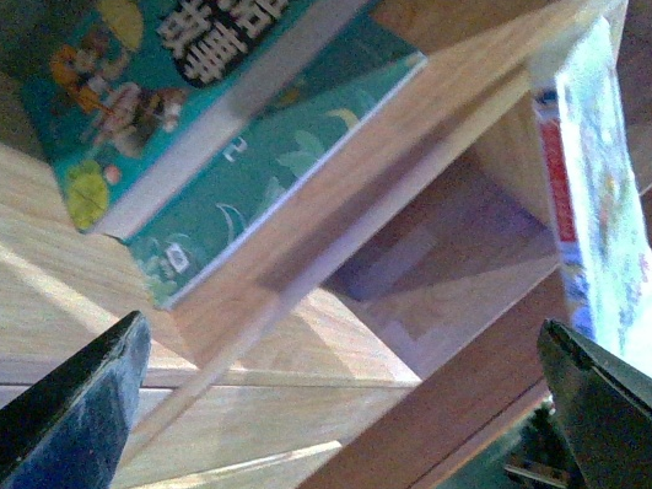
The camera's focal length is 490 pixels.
Query: With respect to the gripper, is the teal books at x=215, y=63 located on the left or on the right?
Result: left
Query: The teal books at x=215, y=63 relative to the end effector axis, up/down, as seen from the wrist camera? In m, please. Digits only. Use signs: + is up.
Result: 0.008
